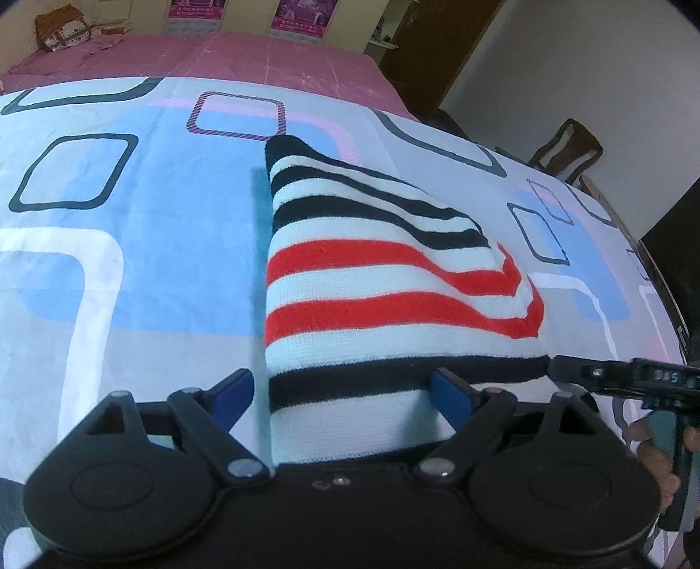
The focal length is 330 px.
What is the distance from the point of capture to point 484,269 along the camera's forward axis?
0.767ft

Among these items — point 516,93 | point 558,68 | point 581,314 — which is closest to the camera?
point 581,314

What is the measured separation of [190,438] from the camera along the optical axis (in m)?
0.070

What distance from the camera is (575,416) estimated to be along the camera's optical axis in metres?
0.074

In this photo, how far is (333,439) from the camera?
132mm

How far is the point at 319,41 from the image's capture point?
1836mm

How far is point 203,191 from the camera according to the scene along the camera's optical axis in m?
0.229

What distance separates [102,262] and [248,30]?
240.2 centimetres

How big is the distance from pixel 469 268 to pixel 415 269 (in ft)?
0.212

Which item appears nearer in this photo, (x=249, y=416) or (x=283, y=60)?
(x=249, y=416)

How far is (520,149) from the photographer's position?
218.9cm

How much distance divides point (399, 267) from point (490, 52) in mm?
3479

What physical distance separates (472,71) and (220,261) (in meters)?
3.560

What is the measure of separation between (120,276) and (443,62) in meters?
3.483

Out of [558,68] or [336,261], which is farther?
[558,68]

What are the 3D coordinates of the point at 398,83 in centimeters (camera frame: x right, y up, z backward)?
(53.4, 208.0, -264.9)

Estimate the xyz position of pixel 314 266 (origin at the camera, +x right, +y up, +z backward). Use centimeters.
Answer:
(-1.6, 1.6, -17.2)

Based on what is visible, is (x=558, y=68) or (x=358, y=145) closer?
(x=358, y=145)

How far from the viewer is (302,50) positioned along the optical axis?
4.250 feet

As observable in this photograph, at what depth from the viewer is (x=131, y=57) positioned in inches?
34.96

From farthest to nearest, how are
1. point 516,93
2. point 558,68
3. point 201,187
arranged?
point 516,93, point 558,68, point 201,187

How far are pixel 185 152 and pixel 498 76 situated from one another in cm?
320.3

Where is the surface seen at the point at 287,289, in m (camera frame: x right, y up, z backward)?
(-0.029, 0.004, -0.165)
